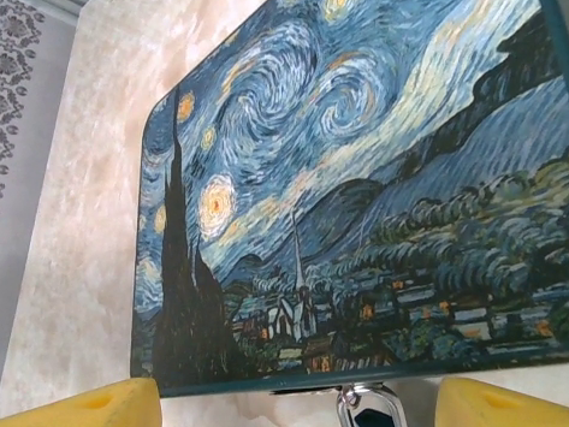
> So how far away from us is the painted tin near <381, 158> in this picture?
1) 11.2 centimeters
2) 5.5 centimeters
1
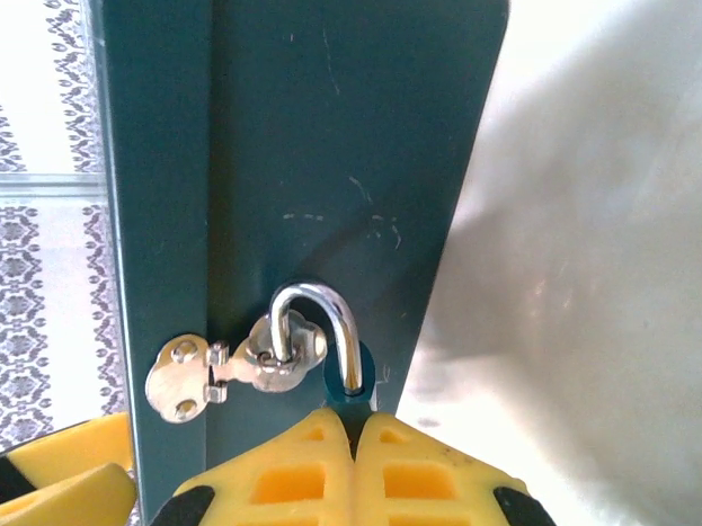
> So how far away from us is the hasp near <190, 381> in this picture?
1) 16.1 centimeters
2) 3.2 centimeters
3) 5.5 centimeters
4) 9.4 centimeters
4
